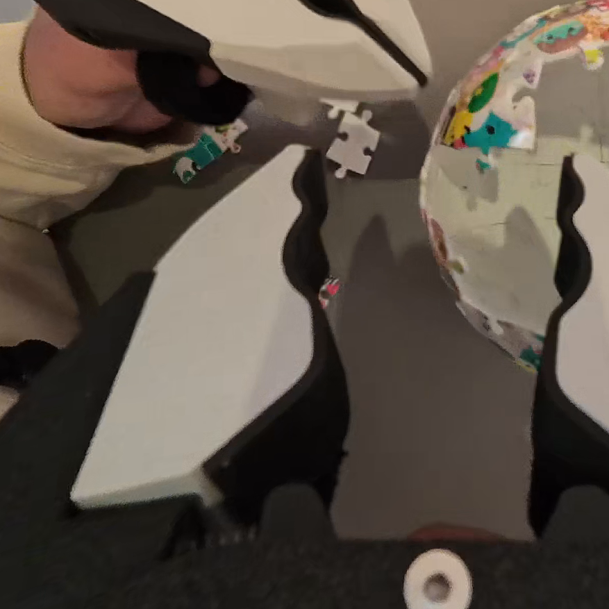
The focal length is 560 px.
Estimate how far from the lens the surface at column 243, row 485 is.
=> The surface at column 243, row 485 sits about 7.2 cm away.
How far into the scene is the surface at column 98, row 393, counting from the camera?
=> The surface at column 98, row 393 sits about 8.2 cm away.
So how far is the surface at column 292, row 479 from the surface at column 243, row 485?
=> Somewhere around 0.8 cm.
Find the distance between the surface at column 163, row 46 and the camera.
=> Somewhere near 15.4 cm.
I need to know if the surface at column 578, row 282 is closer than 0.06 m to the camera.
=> Nope.
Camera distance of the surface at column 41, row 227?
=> Roughly 43.4 cm.
